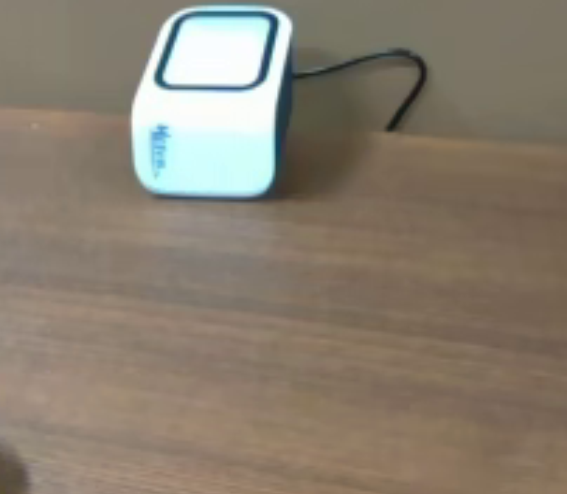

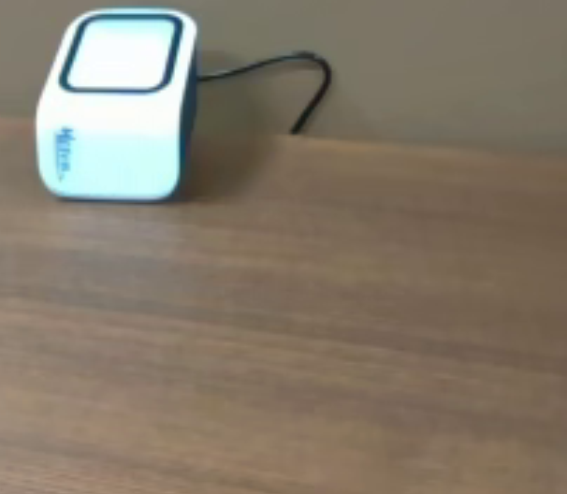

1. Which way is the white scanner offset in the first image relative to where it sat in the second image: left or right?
right
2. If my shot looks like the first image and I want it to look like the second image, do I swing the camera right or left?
right
